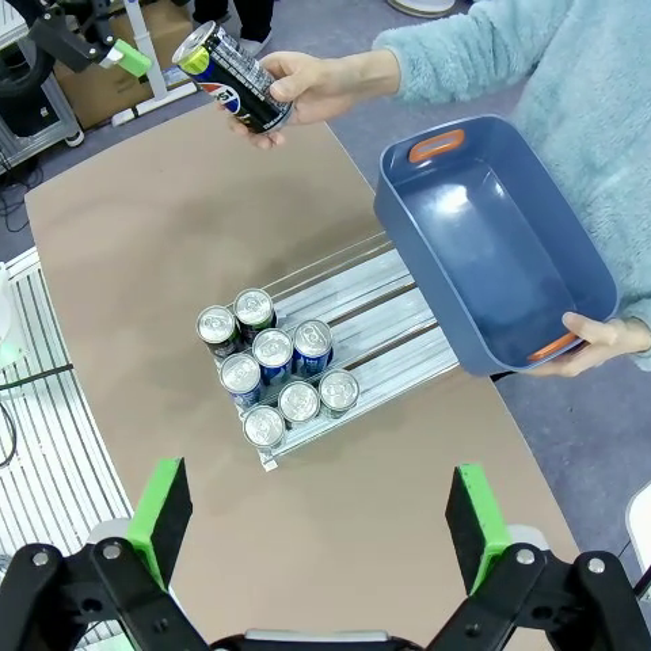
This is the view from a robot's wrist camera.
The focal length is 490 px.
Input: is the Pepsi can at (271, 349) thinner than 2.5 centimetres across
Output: nope
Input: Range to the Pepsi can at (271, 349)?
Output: around 61.1 centimetres
